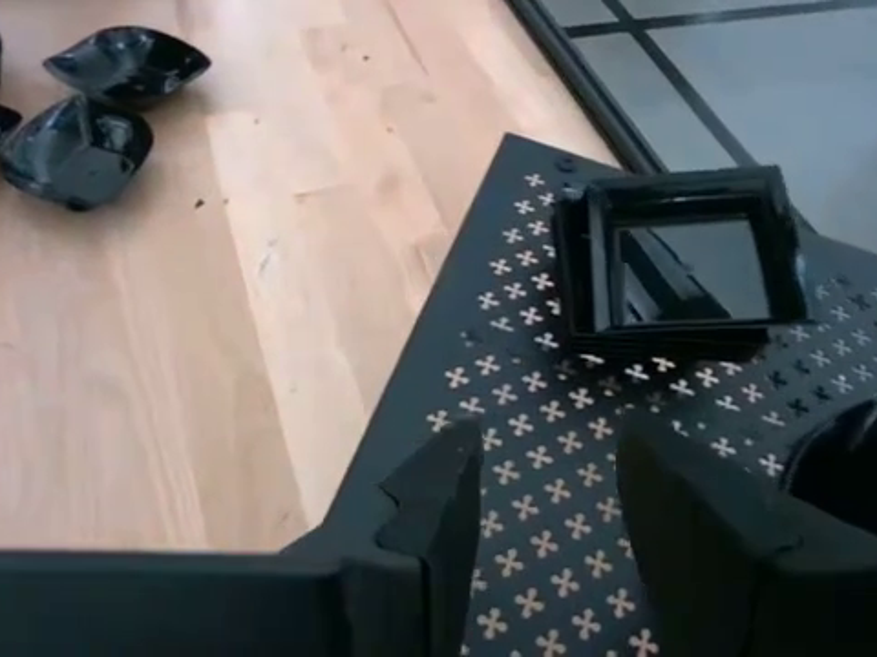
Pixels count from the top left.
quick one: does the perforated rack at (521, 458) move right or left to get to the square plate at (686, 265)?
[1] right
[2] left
[1]
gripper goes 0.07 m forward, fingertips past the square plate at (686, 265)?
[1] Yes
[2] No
[2]
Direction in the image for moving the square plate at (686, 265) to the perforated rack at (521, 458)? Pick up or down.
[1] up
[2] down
[2]
